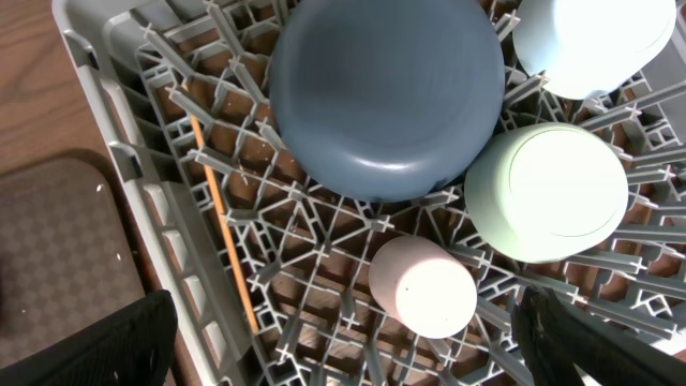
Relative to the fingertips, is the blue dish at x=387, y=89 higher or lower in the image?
Higher
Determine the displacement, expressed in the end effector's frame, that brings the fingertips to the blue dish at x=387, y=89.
1.3 inches to the right / 1.3 inches up / 7.4 inches forward
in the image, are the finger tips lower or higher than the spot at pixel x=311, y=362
Higher
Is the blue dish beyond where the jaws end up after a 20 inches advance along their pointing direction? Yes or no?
No
